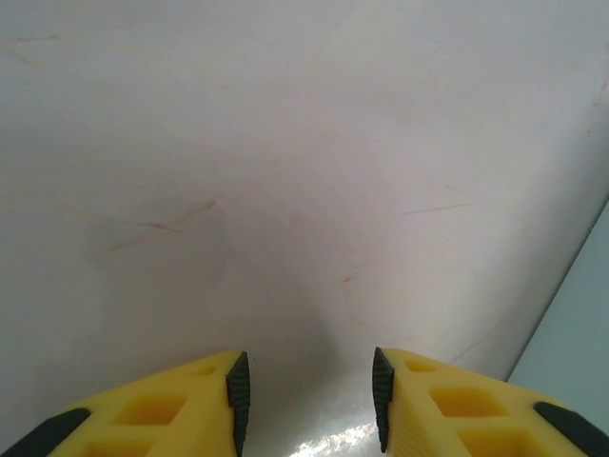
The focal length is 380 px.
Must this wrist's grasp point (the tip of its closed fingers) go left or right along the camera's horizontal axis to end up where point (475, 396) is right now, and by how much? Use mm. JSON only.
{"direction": "right", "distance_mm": 30}

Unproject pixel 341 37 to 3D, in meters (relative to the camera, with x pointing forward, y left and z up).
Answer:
(0.107, -0.010, 0.055)

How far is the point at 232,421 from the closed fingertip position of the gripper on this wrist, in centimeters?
2.4

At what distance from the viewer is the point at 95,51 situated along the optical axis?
84 mm

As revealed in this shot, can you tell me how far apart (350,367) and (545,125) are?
0.111 meters

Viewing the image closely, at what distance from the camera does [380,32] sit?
0.111 m

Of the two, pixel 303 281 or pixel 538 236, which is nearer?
pixel 303 281

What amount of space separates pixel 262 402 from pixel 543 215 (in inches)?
4.51

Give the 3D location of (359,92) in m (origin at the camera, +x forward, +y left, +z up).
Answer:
(0.108, -0.016, 0.039)

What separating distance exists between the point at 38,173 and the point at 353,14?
92mm

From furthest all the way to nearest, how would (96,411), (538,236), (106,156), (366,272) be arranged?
(538,236) > (366,272) > (106,156) > (96,411)

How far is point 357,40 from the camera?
0.356 ft

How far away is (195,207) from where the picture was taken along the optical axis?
3.58 inches

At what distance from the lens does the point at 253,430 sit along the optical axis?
9.4 centimetres

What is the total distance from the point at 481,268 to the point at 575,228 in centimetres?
4.8

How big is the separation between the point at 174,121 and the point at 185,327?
49 millimetres

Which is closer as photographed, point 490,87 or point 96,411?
point 96,411

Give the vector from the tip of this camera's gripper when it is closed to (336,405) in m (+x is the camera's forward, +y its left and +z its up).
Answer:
(0.008, -0.007, -0.014)

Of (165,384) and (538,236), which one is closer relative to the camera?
(165,384)

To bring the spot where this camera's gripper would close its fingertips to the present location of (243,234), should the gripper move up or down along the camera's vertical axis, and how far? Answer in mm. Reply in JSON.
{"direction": "up", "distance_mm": 33}

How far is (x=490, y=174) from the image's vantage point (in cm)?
12.5

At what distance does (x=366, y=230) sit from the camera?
0.107 m

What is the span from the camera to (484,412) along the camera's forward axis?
0.067 m

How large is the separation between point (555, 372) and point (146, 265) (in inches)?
5.32

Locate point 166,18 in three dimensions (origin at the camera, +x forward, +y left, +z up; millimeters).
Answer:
(90, 34, 51)

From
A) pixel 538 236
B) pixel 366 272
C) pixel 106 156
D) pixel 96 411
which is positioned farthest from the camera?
pixel 538 236

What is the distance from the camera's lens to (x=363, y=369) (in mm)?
105
